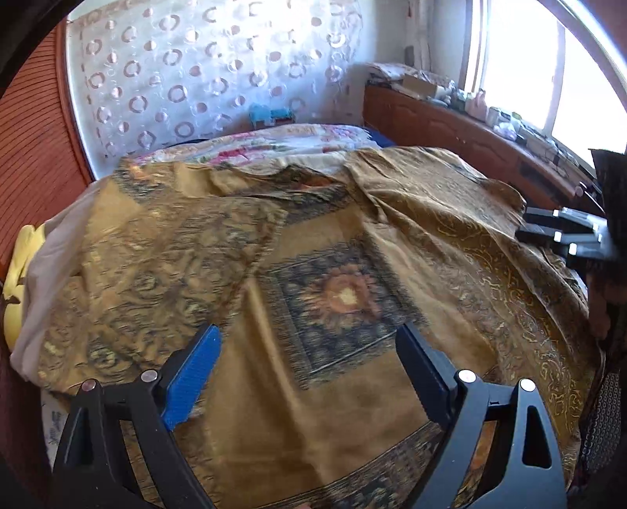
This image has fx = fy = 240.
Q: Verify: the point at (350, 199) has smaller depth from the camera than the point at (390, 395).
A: No
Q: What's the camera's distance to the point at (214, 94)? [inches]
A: 55.0
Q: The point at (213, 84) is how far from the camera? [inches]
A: 52.7
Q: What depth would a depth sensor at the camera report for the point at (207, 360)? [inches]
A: 3.6
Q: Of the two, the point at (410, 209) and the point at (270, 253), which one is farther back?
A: point at (410, 209)
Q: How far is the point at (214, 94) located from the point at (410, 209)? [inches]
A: 74.1
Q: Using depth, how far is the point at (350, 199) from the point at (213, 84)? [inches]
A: 72.9
